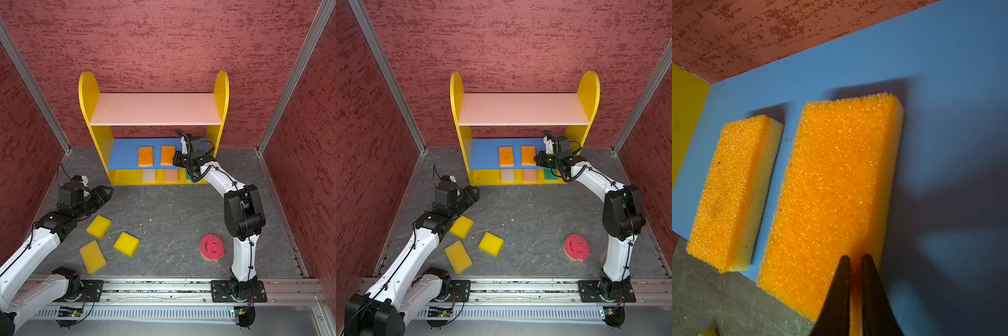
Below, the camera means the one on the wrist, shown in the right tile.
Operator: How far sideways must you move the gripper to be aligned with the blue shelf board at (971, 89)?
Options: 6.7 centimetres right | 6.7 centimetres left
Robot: 6.7 centimetres right
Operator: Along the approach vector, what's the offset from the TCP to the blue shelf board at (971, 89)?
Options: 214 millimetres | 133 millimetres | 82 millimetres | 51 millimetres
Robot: 51 millimetres
